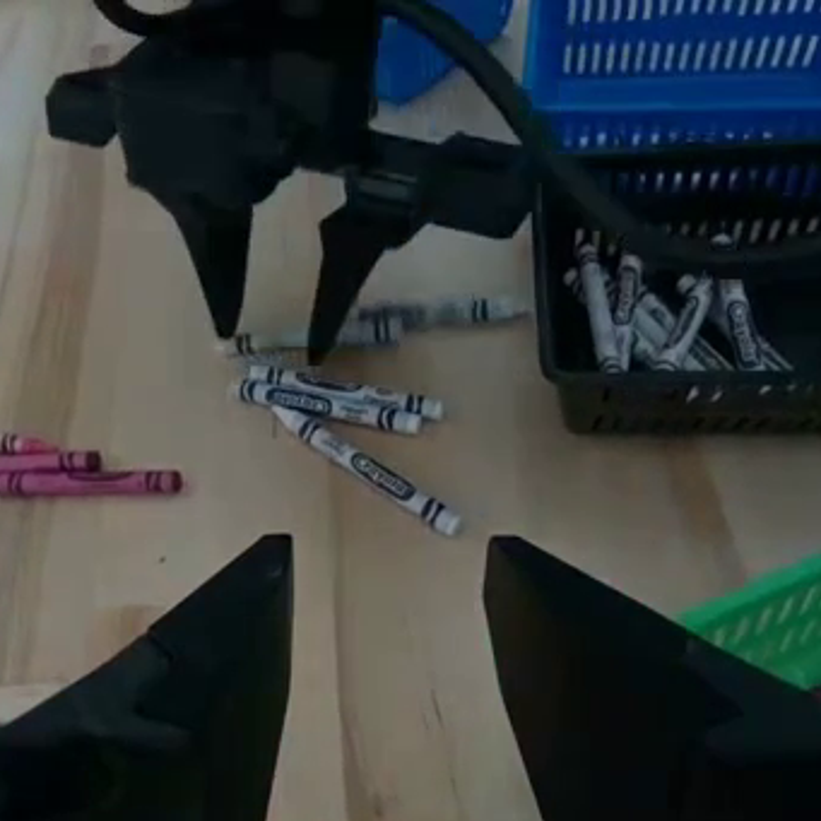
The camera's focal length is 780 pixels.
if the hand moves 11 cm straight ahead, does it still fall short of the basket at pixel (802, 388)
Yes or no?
Yes.
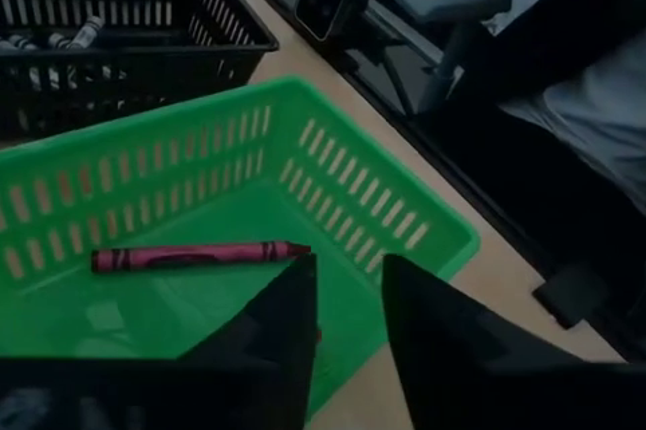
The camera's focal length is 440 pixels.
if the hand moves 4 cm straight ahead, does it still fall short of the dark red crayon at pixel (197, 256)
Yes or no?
Yes.
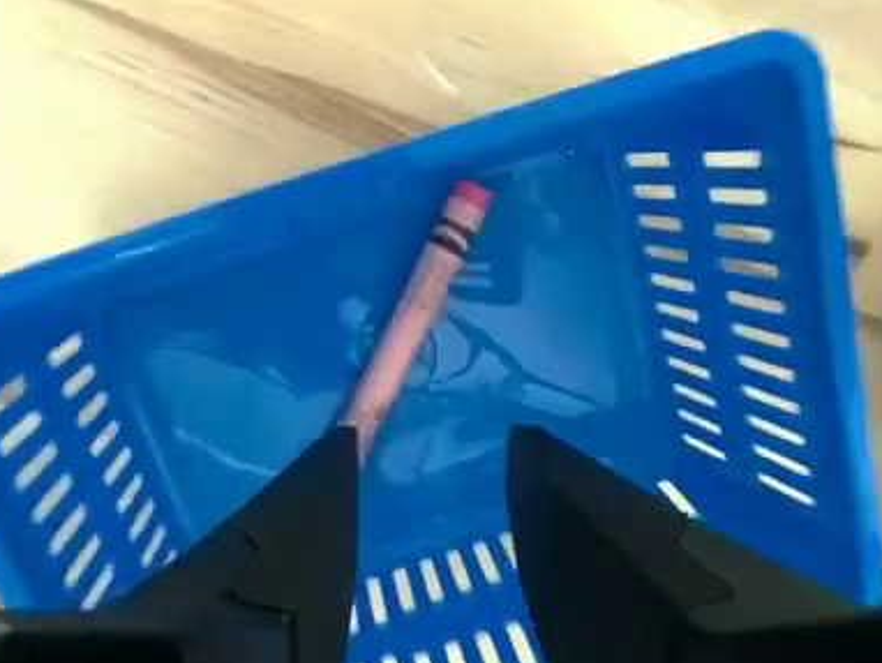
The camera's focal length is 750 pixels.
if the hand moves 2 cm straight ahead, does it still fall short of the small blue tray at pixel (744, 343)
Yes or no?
Yes.
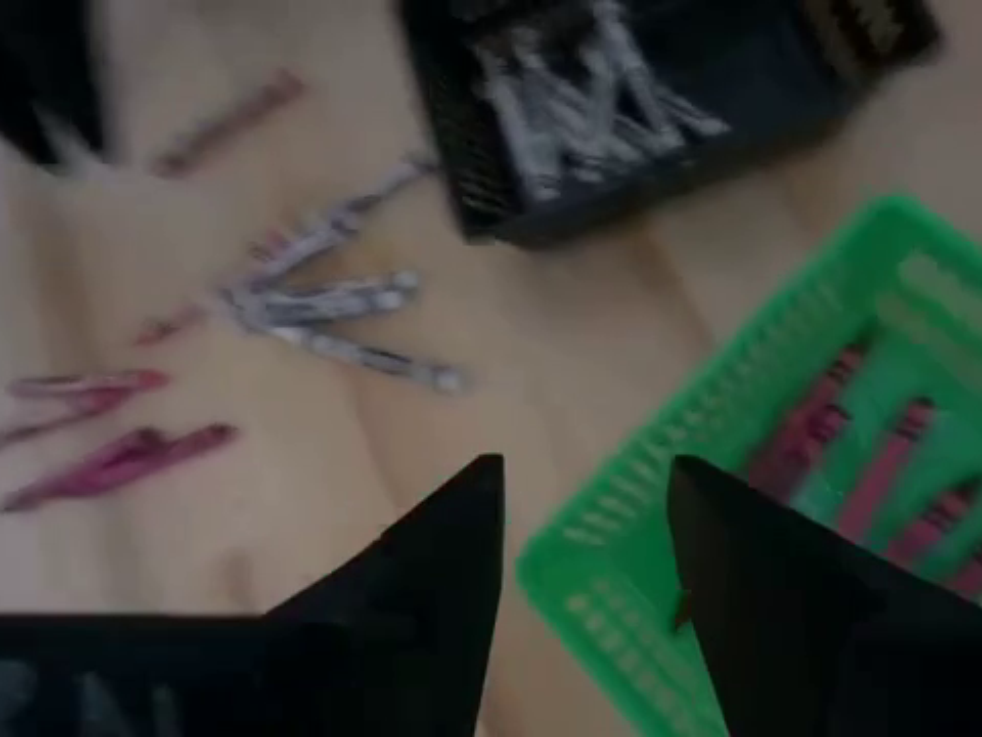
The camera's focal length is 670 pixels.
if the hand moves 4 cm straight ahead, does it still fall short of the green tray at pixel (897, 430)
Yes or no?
Yes.
